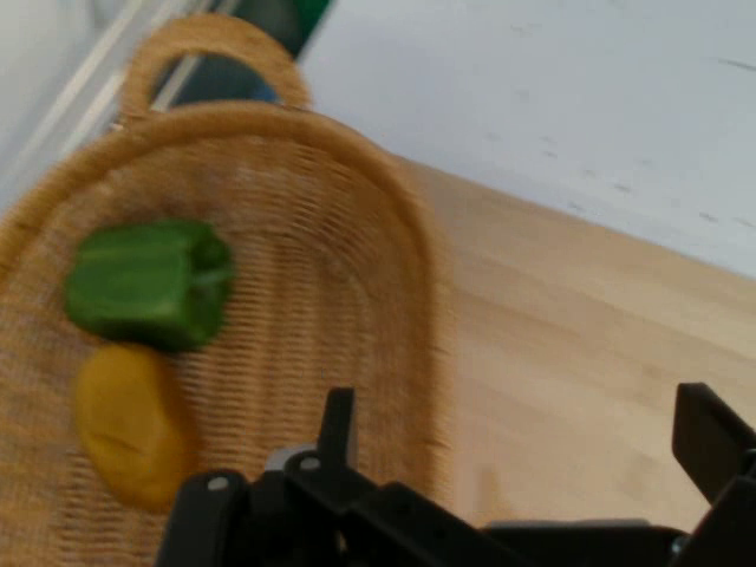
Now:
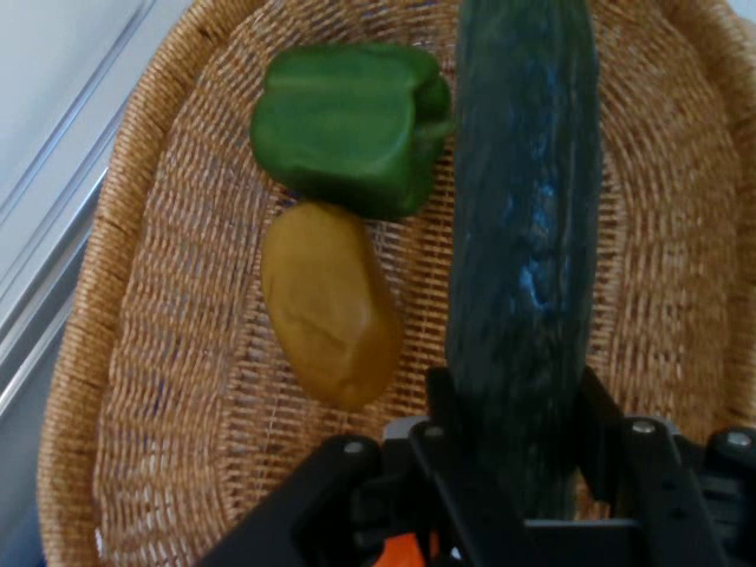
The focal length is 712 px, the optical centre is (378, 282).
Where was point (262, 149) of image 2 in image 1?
[71, 307]
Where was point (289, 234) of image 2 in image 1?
[95, 371]
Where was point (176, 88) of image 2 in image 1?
[1, 271]
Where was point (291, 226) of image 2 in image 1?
[96, 365]
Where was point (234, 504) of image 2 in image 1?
out of view
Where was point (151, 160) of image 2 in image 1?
out of view
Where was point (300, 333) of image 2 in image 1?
[108, 452]
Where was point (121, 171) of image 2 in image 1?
out of view
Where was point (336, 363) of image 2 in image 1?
[138, 472]
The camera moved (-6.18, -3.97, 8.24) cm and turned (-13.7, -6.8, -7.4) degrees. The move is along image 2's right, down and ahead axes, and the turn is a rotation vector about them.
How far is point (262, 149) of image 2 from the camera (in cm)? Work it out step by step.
In image 1: (71, 307)
Lens distortion: small
With the camera's turn undone = (71, 307) rotated by (13.7, 6.8, 7.4) degrees = (171, 103)
Parallax in x = 171 - 262 = -91 px
Pixels from centre = 171 - 378 = -207 px
Depth = (focal length * move right - pixels from centre * move ahead) / parallax = (712 * (-6.18) - (-207) * 8.24) / (-91) = (-4400.16 - (-1705.68)) / (-91) = -2694.48 / (-91) = 29.6 cm
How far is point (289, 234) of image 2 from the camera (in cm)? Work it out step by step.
In image 1: (95, 371)
Lens distortion: small
With the camera's turn undone = (95, 371) rotated by (13.7, 6.8, 7.4) degrees = (190, 169)
Parallax in x = 190 - 289 = -99 px
Pixels from centre = 190 - 378 = -188 px
Depth = (focal length * move right - pixels from centre * move ahead) / parallax = (712 * (-6.18) - (-188) * 8.24) / (-99) = (-4400.16 - (-1549.12)) / (-99) = -2851.04 / (-99) = 28.8 cm
